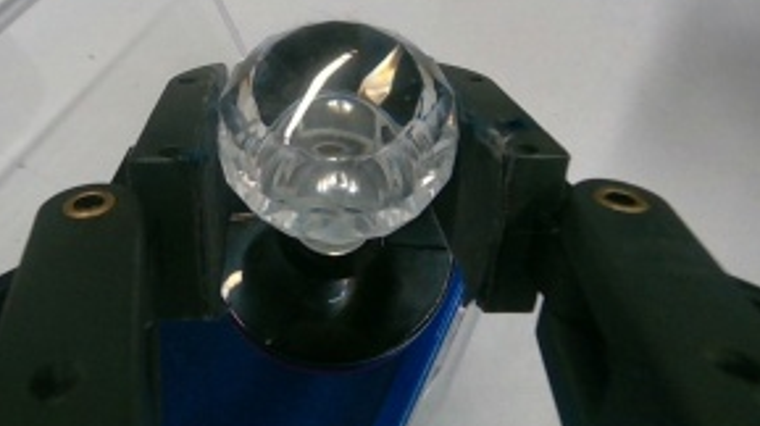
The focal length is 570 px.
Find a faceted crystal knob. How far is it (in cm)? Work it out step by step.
Pixel: (337, 103)
Edge pixels: (257, 51), (419, 212)
Span in the image = sqrt((419 - 257)^2 + (212 - 51)^2) = 228 px
Real span ≈ 3.6 cm
Distance from the camera = focal length * real span / span in the image = 570 * 3.6 / 228 = 9.0 cm
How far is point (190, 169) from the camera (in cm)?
7.8
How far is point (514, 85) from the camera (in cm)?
22.9
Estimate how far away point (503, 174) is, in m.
0.079
